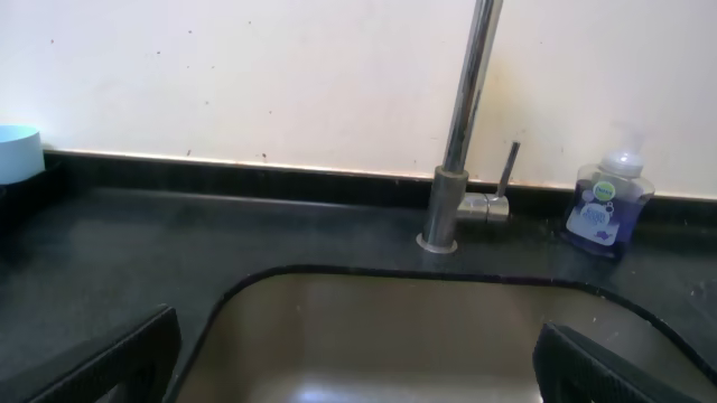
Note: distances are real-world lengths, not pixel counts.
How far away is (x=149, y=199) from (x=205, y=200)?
0.07 meters

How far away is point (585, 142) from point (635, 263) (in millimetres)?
168

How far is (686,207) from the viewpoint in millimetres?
527

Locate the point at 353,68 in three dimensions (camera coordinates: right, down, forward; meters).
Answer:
(-0.004, -0.165, 0.444)

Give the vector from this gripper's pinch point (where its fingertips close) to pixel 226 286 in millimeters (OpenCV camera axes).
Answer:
(-123, 42, 248)

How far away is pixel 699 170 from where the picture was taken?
516mm

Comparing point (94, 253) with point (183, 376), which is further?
point (94, 253)

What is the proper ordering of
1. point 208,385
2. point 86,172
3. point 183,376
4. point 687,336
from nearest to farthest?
point 183,376 → point 208,385 → point 687,336 → point 86,172

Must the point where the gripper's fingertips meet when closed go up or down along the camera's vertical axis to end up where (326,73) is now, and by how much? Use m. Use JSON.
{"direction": "up", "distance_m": 0.195}

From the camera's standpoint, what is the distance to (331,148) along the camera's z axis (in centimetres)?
48.5

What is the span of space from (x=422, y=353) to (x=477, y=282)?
101 mm

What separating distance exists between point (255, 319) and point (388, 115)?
11.32 inches

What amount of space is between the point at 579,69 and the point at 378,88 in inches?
10.03

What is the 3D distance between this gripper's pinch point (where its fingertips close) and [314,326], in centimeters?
31.3

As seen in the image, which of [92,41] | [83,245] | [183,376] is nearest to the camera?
[183,376]

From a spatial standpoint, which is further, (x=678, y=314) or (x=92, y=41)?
(x=92, y=41)

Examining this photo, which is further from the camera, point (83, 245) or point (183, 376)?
point (83, 245)

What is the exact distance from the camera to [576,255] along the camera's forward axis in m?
0.45

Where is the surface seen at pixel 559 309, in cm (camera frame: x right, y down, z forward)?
(22.6, 11.6, 40.5)

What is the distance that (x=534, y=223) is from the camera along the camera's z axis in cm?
51.2

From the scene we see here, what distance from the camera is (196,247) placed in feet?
1.29

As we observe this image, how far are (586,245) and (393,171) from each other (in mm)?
262

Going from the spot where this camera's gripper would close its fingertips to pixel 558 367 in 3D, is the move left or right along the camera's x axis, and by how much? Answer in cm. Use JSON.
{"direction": "right", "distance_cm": 4.8}

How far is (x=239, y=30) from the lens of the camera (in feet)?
1.39

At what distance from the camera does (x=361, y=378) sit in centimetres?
41.3

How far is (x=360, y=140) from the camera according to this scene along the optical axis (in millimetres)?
482

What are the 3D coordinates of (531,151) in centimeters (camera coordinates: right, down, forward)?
(23.9, -7.3, 50.0)
